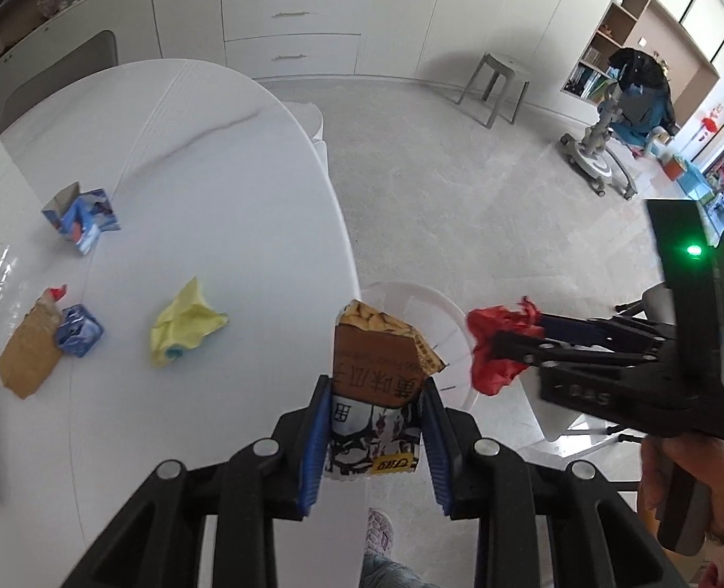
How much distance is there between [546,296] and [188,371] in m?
1.341

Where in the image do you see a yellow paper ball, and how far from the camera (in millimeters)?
[184,327], 193 millimeters

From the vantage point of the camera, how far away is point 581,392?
0.375 feet

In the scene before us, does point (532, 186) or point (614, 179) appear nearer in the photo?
point (532, 186)

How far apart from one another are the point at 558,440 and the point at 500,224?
3.091 feet

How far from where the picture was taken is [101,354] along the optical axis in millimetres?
191

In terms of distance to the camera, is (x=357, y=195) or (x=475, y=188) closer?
(x=357, y=195)

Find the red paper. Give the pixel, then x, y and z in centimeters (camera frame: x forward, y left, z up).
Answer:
[491, 376], at (20.5, -8.9, -5.6)

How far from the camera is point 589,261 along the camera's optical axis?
134.3cm

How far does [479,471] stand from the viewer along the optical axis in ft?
0.226

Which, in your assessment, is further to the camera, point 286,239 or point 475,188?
point 475,188

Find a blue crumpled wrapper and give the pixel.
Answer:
(80, 332)

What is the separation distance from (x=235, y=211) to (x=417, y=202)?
1.151 meters

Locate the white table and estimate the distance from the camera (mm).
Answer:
[224,180], 276 mm

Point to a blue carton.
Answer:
(80, 220)

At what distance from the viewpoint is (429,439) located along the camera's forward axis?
9.4 cm

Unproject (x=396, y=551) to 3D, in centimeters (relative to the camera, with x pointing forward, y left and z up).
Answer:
(73.1, -9.6, -75.6)

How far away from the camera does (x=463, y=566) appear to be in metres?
0.713

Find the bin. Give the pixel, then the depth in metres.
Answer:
(423,301), 0.523 metres

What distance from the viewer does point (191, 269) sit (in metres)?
0.232

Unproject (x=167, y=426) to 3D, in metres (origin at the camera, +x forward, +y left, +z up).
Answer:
(0.178, 0.134, -0.088)

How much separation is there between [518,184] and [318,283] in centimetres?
162.6

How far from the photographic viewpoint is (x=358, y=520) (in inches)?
6.66
